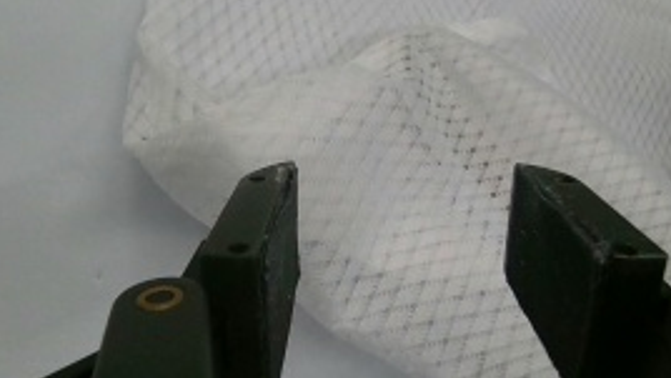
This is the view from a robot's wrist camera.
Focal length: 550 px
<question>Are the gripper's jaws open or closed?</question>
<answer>The gripper's jaws are open.</answer>
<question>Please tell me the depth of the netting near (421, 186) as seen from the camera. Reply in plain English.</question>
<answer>Close to 18.5 centimetres.</answer>
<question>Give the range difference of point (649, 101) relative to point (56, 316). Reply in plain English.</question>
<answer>12.4 centimetres more distance.</answer>
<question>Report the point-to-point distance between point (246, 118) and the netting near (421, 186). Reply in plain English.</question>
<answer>Around 6.2 centimetres, point to point.</answer>
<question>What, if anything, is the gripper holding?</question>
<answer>Nothing is held between the jaws.</answer>
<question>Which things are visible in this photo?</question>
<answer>The photo shows a white mesh-like fabric on a pale surface, together with the dark jaws of the gripper.</answer>
